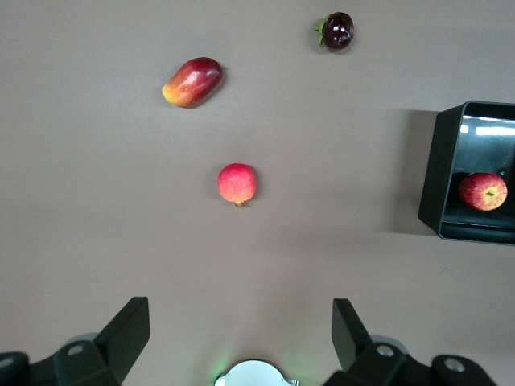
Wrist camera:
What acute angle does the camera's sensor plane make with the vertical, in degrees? 79
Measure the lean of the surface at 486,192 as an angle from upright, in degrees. 87
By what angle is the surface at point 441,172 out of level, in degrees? 85
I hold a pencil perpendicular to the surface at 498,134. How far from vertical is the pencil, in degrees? 1
